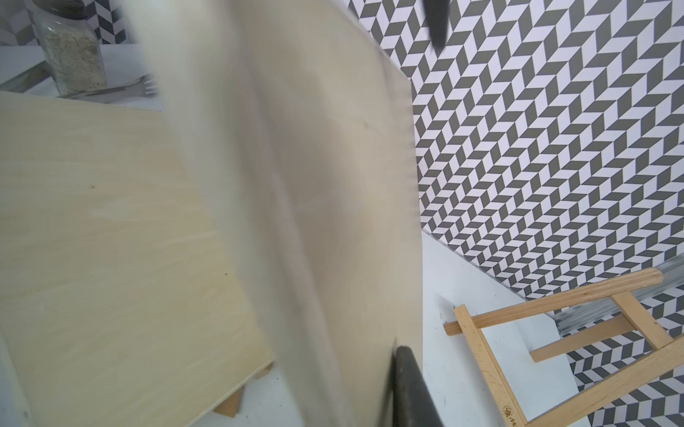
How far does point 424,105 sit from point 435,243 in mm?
292

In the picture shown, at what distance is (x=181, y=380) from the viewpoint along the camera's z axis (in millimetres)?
177

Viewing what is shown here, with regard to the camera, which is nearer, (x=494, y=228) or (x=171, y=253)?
(x=171, y=253)

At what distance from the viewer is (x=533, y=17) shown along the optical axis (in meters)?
0.374

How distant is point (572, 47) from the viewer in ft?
1.243

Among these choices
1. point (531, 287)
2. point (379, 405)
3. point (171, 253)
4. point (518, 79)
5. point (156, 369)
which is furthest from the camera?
point (531, 287)

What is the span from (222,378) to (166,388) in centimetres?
3.5

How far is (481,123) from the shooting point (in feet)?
1.526

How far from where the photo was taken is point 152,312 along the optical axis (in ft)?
0.641

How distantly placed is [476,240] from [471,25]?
0.426 meters

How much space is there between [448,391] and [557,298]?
21.2 cm

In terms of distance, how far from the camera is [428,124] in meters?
0.500

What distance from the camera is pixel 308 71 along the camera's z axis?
62 mm

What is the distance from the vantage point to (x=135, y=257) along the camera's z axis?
8.29 inches

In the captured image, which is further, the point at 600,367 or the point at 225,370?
the point at 600,367

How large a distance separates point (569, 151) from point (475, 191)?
0.166 meters

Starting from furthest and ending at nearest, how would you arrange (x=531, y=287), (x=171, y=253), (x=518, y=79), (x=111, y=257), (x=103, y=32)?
(x=531, y=287)
(x=103, y=32)
(x=518, y=79)
(x=171, y=253)
(x=111, y=257)

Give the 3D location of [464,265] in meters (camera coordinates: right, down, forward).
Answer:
(0.298, 0.117, 0.589)

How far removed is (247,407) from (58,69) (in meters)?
0.491

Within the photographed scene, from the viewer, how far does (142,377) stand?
6.66 inches

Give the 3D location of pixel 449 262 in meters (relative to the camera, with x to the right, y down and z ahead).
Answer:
(0.254, 0.107, 0.572)

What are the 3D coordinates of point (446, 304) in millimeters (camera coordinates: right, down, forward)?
(209, 168, 482)

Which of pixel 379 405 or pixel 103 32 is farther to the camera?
pixel 103 32
